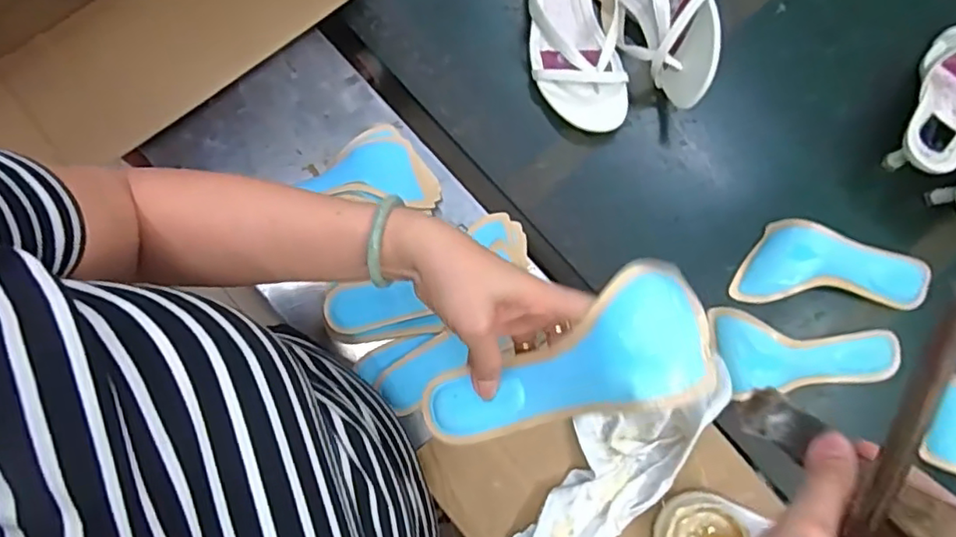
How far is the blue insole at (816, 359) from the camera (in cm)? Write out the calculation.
Edges: (718, 352), (900, 352)
True size ≈ 18.3 cm
Size in the image = 900 − 718 = 182 px
Focal length ≈ 590 px
Distance = focal length × true size ÷ size in the image = 590 × 18.3 ÷ 182 = 59.3 cm
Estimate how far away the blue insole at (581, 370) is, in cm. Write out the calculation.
Edges: (427, 387), (709, 335)
True size ≈ 18.1 cm
Size in the image = √((709 − 427)² + (387 − 335)²) = 287 px
Distance = focal length × true size ÷ size in the image = 590 × 18.1 ÷ 287 = 37.2 cm
